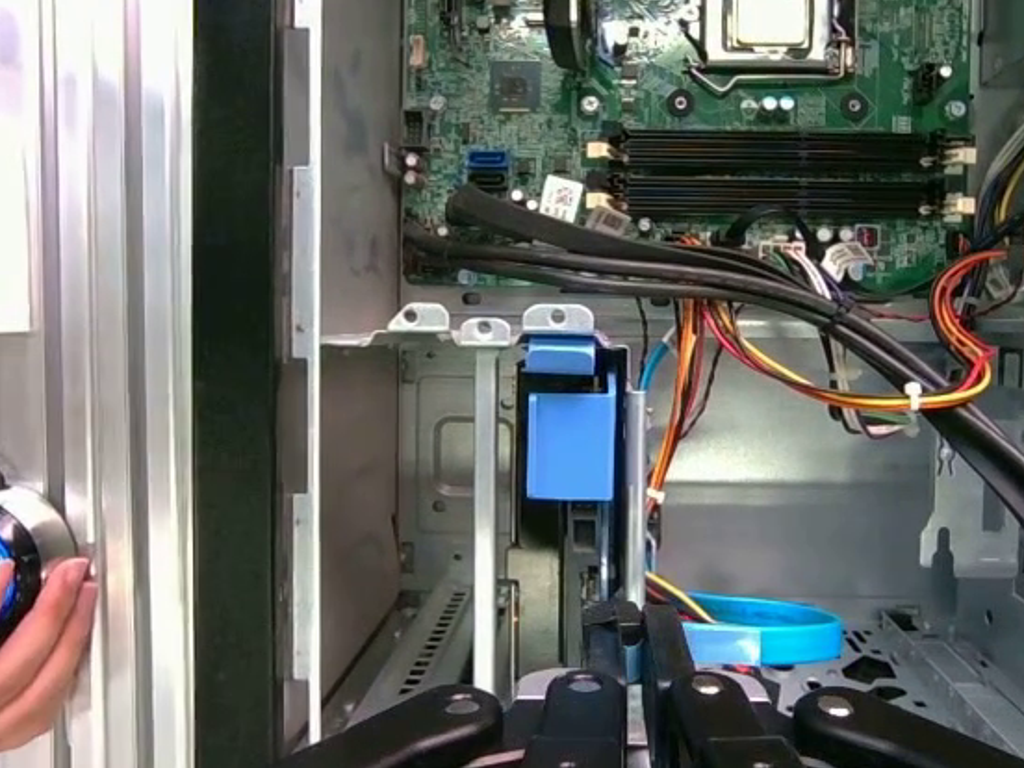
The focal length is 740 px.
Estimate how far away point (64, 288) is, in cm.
34.1
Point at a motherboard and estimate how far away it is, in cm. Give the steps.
Location: (644, 64)
Edge pixels: (405, 89), (969, 89)
Size in the image = 969 − 405 = 564 px
True size ≈ 24.4 cm
Distance = focal length × true size / size in the image = 740 × 24.4 / 564 = 32.0 cm
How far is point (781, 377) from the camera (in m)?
0.25
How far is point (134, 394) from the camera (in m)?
0.34
